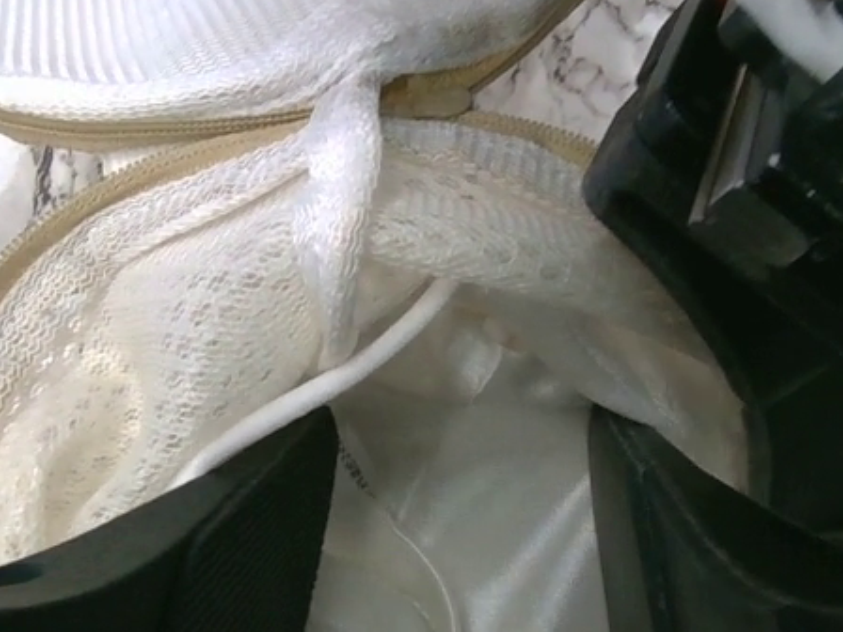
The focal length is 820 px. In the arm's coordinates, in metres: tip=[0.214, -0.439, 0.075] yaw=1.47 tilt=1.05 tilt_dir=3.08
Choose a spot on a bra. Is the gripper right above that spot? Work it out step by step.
Bra: pixel (505, 555)
Where the gripper would land: (460, 421)
Gap right in the image ≈ 0.007 m
Gap up in the image ≈ -0.024 m
Image right, in the arm's axes = (cos(yaw), sin(yaw)) = (cos(1.47), sin(1.47)) = (0.101, 0.995)
Image up, in the arm's axes = (-sin(yaw), cos(yaw)) = (-0.995, 0.101)
Move = gap right × image right + gap up × image up = 0.007 × (0.101, 0.995) + (-0.024) × (-0.995, 0.101) = (0.025, 0.005) m
New position = tip + move = (0.214, -0.439) + (0.025, 0.005) = (0.239, -0.434) m
Length of the move = √(0.025² + 0.005²) = 0.025 m
Lined up (within 0.02 m)? 0.025 ≥ 0.02, so no
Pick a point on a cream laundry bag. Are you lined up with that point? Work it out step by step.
Cream laundry bag: pixel (128, 330)
Where the gripper would land: (460, 421)
Gap right in the image ≈ -0.046 m
Gap up in the image ≈ 0.011 m
Image right, in the arm's axes = (cos(yaw), sin(yaw)) = (cos(1.47), sin(1.47)) = (0.101, 0.995)
Image up, in the arm's axes = (-sin(yaw), cos(yaw)) = (-0.995, 0.101)
Move = gap right × image right + gap up × image up = -0.046 × (0.101, 0.995) + 0.011 × (-0.995, 0.101) = (-0.016, -0.045) m
New position = tip + move = (0.214, -0.439) + (-0.016, -0.045) = (0.198, -0.484) m
Length of the move = √((-0.016)² + (-0.045)²) = 0.048 m
Lined up (within 0.02 m)? 0.048 ≥ 0.02, so no
